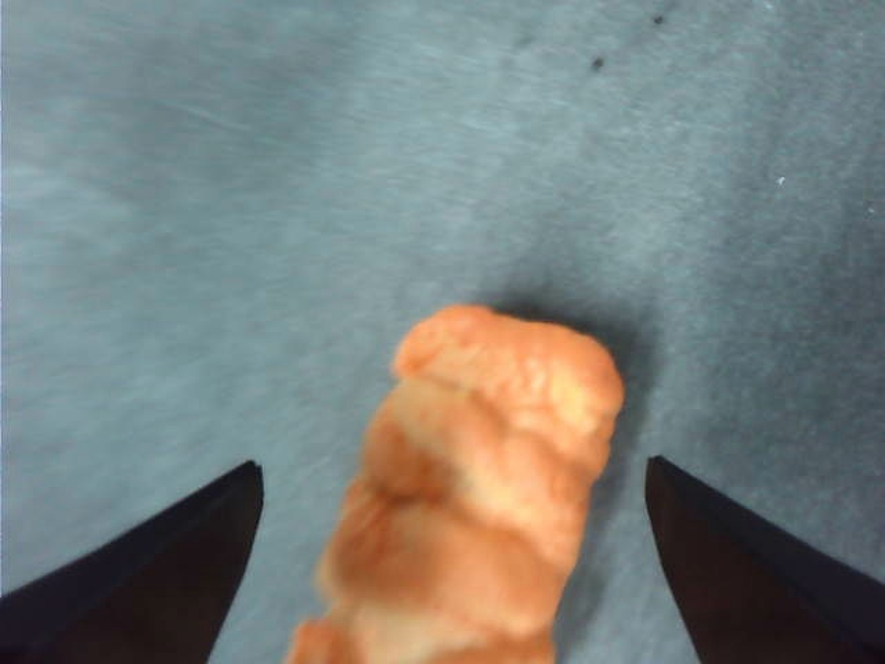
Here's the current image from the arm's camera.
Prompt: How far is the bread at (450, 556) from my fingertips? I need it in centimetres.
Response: It measures 1.7 cm.

